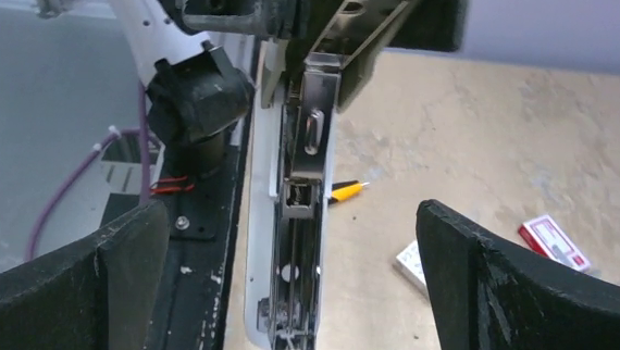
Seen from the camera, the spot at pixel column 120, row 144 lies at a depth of 0.530 m.
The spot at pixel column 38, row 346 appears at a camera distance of 0.075 m.
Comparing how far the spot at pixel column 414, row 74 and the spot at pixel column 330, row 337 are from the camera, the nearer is the spot at pixel column 330, row 337.
